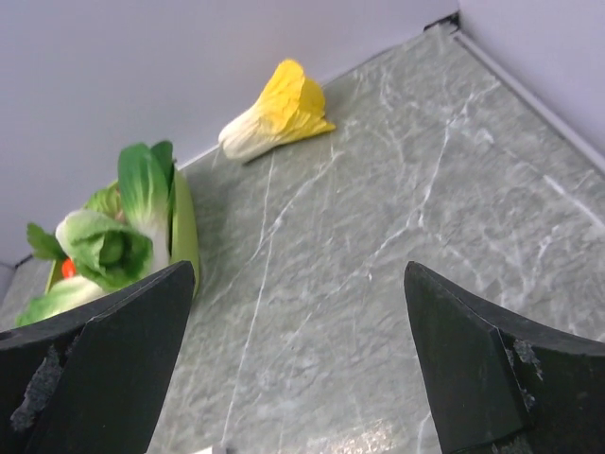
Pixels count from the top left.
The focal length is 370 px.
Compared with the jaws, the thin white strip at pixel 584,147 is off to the right.
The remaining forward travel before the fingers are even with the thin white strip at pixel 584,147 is 24.7 centimetres.
